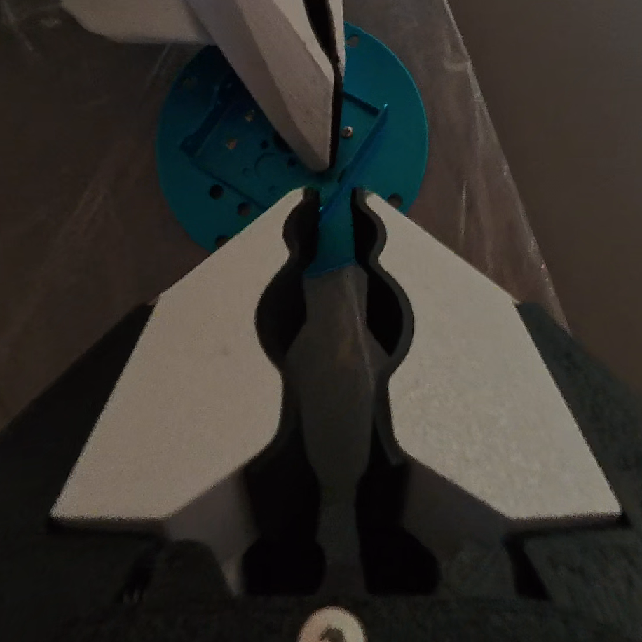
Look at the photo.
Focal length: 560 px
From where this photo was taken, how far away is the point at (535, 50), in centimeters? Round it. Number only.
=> 16
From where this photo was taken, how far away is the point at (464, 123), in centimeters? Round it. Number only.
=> 16
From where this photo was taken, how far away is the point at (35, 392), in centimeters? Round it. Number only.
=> 17
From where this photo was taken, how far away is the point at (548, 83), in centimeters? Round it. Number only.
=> 16
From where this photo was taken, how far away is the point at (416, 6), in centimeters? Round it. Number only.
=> 16
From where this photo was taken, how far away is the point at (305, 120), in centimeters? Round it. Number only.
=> 14
